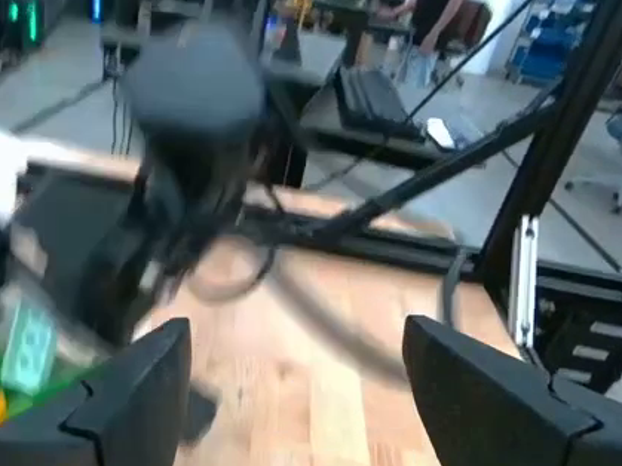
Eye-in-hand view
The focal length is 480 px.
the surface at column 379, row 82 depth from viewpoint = 1.16 meters
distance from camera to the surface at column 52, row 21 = 4.83 meters
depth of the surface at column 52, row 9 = 4.51 meters
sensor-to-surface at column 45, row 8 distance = 4.42 meters
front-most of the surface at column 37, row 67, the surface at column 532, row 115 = the surface at column 532, row 115
